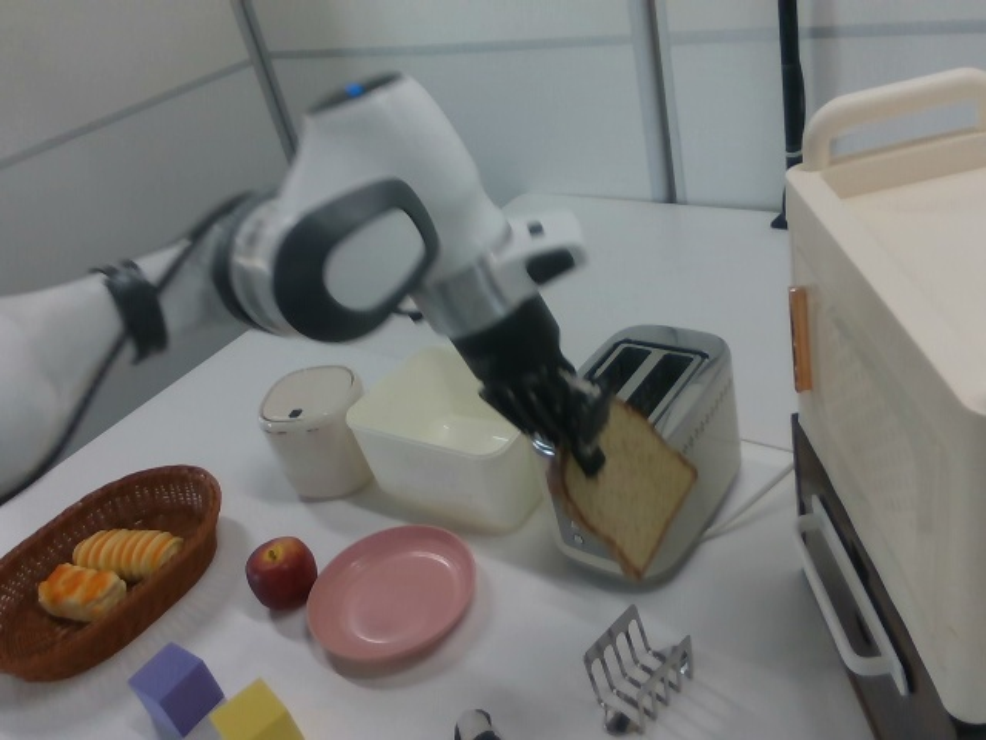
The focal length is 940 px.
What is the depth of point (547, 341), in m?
0.68
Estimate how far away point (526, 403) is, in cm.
73.2
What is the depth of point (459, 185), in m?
0.61
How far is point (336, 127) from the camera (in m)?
0.57
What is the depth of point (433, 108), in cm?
60.1
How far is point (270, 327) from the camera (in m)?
0.61
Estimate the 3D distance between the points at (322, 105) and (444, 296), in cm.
14.6
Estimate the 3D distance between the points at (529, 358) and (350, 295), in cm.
16.4
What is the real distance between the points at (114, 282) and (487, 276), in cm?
24.0
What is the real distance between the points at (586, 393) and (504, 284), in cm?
10.9
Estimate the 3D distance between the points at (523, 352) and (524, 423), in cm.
11.0
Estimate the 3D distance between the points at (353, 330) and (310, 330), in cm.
2.6
